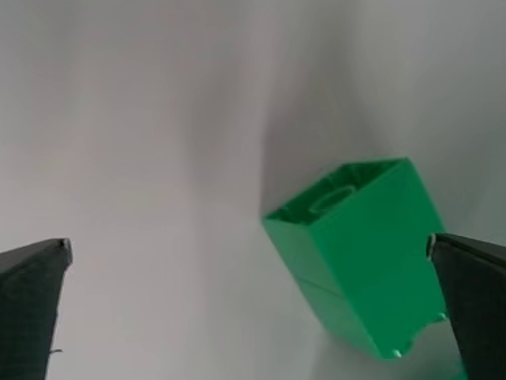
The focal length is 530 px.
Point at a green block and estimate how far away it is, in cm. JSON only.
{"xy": [350, 235], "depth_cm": 12.6}
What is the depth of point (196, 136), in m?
0.148
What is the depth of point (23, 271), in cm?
8.0
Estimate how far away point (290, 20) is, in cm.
15.5
